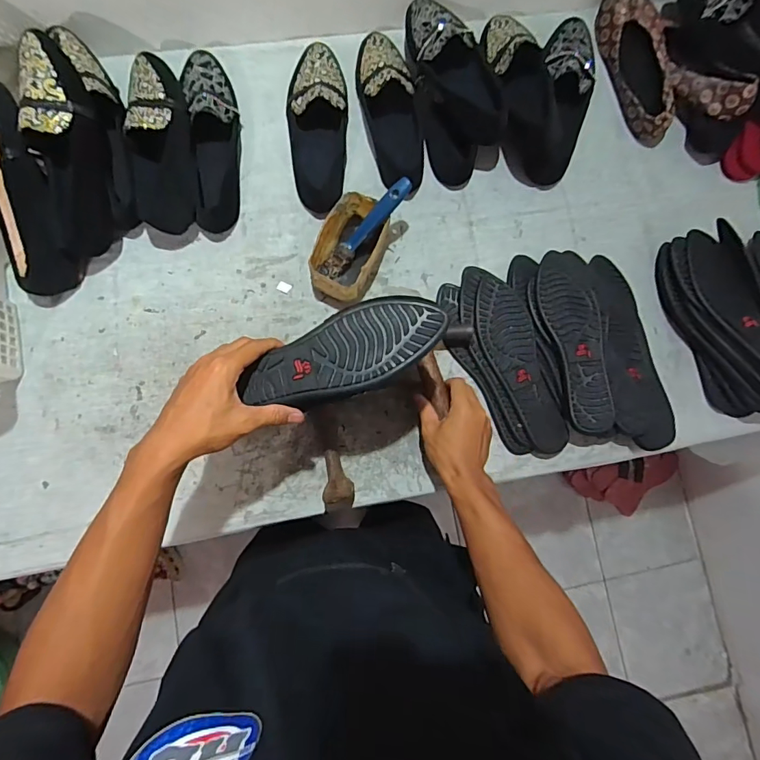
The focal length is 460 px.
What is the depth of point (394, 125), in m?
0.61
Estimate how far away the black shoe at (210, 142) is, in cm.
61.7
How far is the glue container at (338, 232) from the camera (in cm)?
60.6
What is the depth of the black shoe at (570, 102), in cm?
65.9
